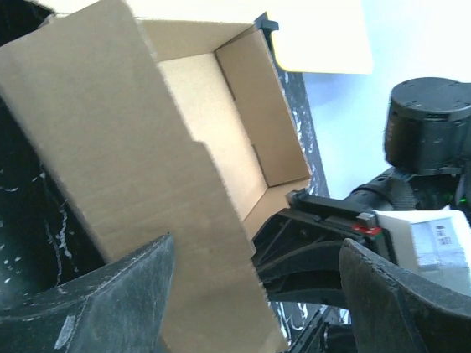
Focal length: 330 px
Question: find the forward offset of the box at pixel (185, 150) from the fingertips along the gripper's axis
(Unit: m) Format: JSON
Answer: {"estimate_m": 0.02}

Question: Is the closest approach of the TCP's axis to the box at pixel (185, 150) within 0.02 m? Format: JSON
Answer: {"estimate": false}

